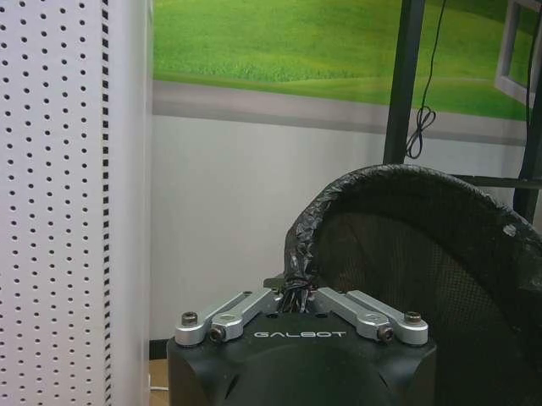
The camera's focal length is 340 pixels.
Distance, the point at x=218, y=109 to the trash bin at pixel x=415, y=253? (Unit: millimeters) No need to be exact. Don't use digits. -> Seven hundred ten millimetres.
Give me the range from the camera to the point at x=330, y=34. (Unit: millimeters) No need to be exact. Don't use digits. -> Nine hundred sixteen millimetres.
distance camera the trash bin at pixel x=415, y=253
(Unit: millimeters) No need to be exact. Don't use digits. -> Two hundred ninety-three millimetres.
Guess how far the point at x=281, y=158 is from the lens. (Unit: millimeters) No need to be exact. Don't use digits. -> Nine hundred forty-three millimetres.
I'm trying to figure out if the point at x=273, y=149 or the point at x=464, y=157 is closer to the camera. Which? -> The point at x=273, y=149.
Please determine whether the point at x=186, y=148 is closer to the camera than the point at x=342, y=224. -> Nope.
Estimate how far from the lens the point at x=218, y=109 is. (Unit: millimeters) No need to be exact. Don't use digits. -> Eight hundred seventy-six millimetres.
